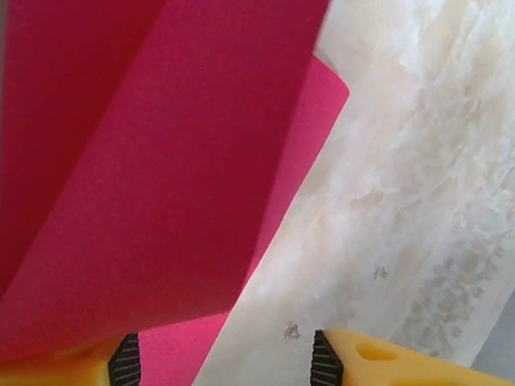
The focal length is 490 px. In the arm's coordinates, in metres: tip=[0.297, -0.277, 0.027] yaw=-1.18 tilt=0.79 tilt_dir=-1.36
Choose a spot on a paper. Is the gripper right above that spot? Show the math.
Paper: at (172, 107)
Where the gripper would land: (179, 311)
Error right in the image: about -0.003 m
Error up in the image: about 0.049 m
Image right, in the arm's axes = (cos(yaw), sin(yaw)) = (cos(-1.18), sin(-1.18)) = (0.381, -0.925)
Image up, in the arm's axes = (-sin(yaw), cos(yaw)) = (0.925, 0.381)
Move = error right * image right + error up * image up = -0.003 * (0.381, -0.925) + 0.049 * (0.925, 0.381) = (0.044, 0.021) m
New position = tip + move = (0.297, -0.277) + (0.044, 0.021) = (0.341, -0.256) m
Length of the move = sqrt(0.044^2 + 0.021^2) = 0.049 m
Lined up (within 0.02 m)? 0.049 >= 0.02, so no
